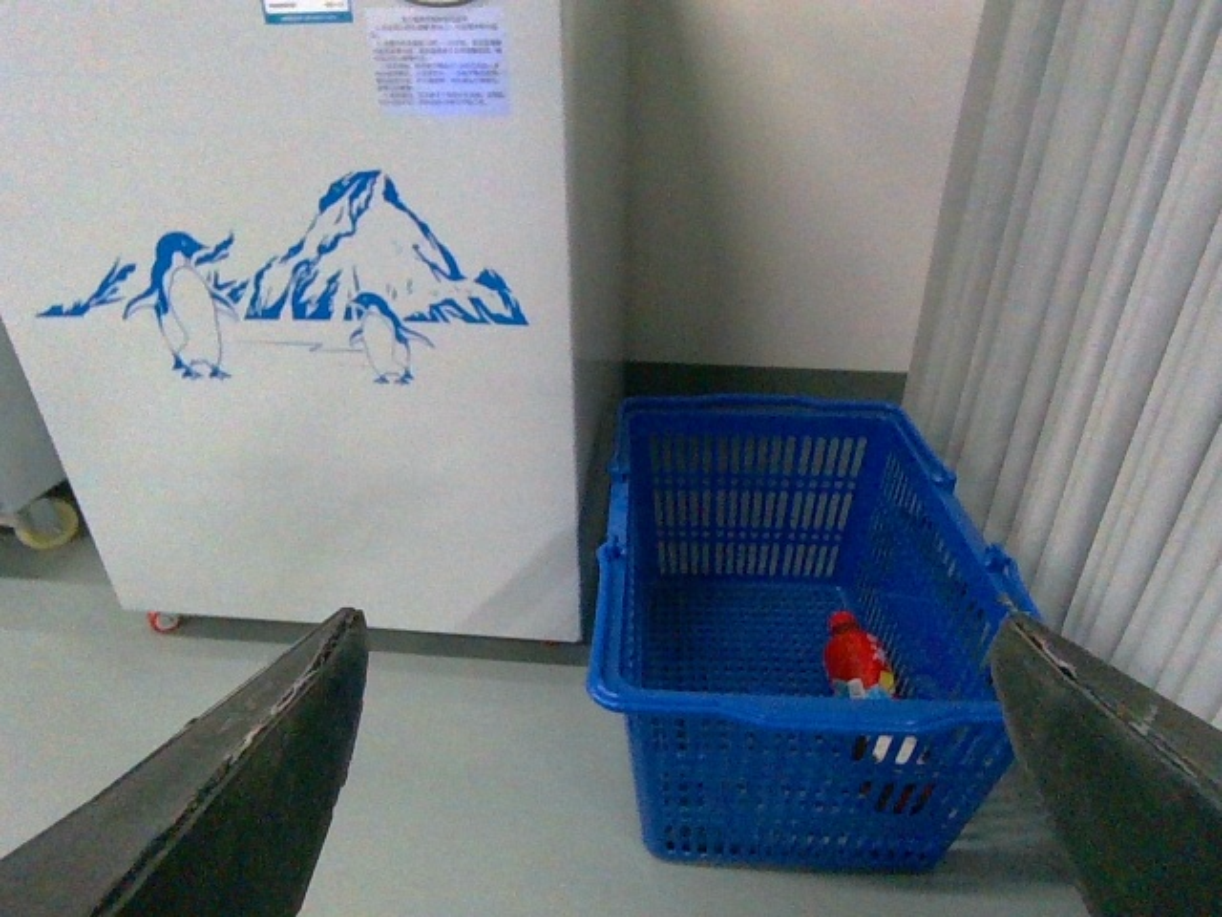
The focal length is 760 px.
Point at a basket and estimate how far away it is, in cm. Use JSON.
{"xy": [762, 767], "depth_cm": 57.6}
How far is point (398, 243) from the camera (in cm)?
60.2
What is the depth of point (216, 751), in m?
0.07
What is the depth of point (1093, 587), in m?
0.65
